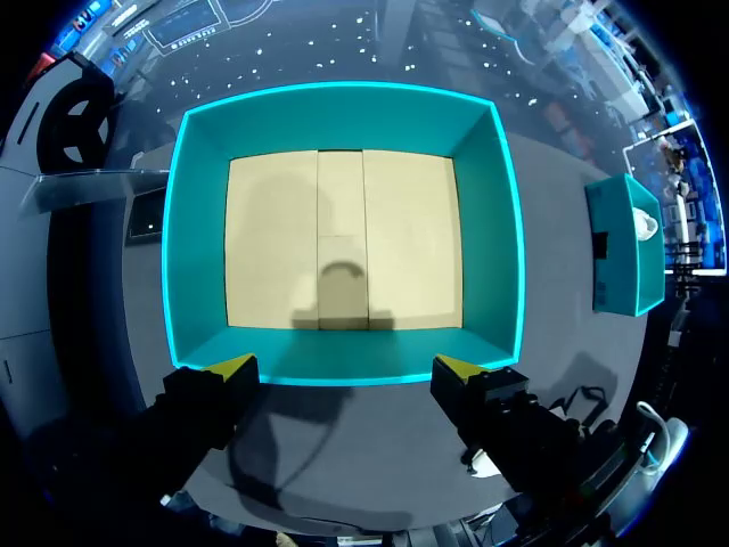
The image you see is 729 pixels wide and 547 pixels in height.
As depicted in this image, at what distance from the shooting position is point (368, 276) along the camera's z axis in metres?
0.33

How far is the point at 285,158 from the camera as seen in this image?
322mm

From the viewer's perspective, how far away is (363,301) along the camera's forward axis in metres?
0.33

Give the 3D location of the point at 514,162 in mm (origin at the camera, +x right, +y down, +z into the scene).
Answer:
(292, -204, 341)

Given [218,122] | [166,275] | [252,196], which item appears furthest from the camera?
[252,196]

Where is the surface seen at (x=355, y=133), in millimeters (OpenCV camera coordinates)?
(-1, -185, 284)

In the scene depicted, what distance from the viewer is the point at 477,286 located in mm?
293

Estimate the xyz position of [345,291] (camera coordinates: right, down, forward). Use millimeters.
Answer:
(-15, 25, 330)

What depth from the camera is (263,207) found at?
324 mm

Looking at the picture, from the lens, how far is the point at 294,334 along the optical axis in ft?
1.01

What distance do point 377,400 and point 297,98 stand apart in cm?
42.2

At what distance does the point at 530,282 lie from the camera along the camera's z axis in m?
0.35

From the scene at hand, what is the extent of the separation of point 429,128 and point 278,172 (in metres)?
0.22

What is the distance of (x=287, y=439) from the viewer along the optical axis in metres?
0.34

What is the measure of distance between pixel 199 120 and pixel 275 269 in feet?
0.76

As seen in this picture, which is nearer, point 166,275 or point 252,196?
point 166,275

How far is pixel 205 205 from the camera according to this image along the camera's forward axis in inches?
10.41

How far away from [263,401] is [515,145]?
2.118 ft

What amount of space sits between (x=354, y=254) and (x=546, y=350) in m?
0.42

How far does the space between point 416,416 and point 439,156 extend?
421mm

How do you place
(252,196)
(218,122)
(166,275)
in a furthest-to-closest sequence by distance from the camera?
(252,196)
(218,122)
(166,275)

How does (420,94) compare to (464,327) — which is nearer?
(420,94)
